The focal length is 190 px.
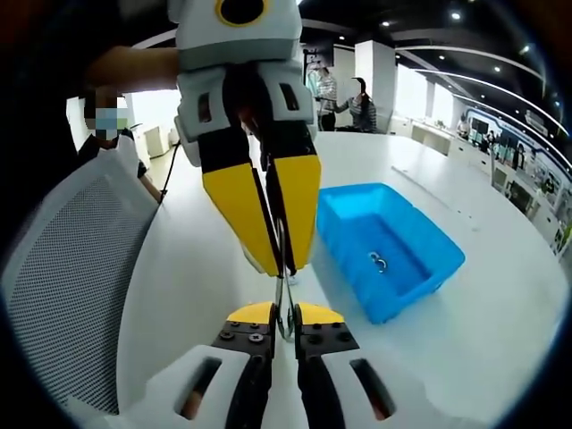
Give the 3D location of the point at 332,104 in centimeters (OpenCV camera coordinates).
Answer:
(55.3, -138.9, 194.4)

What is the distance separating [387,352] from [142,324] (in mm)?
234

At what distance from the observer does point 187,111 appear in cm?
7.7

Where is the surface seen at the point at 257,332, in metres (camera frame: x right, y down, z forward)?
(-0.013, 0.051, 0.074)

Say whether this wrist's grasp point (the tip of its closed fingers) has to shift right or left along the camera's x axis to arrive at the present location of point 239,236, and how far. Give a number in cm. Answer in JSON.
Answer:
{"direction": "left", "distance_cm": 2.2}

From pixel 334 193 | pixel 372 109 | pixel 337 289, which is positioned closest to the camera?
pixel 337 289

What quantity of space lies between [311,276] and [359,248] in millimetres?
64

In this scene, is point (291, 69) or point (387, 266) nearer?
point (291, 69)

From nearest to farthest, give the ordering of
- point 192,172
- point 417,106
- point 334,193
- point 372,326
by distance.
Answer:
point 372,326, point 334,193, point 192,172, point 417,106

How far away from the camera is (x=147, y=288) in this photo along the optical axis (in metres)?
0.164

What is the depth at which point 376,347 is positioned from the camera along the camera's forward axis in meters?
0.122

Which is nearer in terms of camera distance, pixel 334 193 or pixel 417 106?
pixel 334 193

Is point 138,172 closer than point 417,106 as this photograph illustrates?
Yes

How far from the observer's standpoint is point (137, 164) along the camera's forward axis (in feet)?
2.097

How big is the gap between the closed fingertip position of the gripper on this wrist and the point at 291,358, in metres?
0.051

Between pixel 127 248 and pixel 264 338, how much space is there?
274 millimetres

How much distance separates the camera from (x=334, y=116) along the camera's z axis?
7.180 ft

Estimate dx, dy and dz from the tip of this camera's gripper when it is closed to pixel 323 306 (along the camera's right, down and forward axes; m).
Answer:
(0.030, 0.020, 0.035)

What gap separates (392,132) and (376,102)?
1118mm

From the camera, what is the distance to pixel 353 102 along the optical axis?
178.8 centimetres

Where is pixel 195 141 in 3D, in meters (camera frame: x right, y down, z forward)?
(-0.043, -0.036, 0.075)

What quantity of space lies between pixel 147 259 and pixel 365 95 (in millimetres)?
2323

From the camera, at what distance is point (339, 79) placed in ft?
11.066

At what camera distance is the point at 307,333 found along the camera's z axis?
0.074 m

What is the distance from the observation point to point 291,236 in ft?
0.241

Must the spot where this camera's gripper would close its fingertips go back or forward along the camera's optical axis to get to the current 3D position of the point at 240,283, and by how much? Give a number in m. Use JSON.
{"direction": "forward", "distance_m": 0.057}

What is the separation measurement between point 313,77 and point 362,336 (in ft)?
6.955
